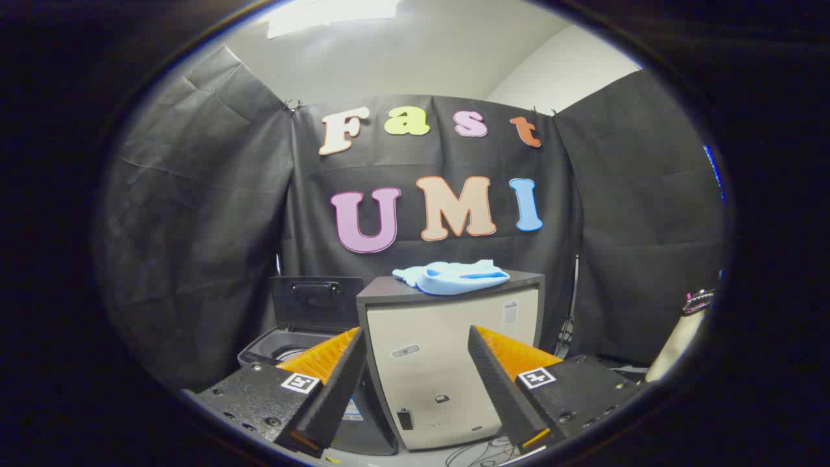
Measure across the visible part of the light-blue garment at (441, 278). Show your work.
Actual size ≈ 22.2 cm
Edges: (402, 280), (509, 275)
Size in the image = sqrt((509 - 402)^2 + (280 - 275)^2) = 107 px
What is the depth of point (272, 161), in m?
0.73
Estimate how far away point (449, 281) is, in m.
0.35
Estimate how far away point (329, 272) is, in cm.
86.0
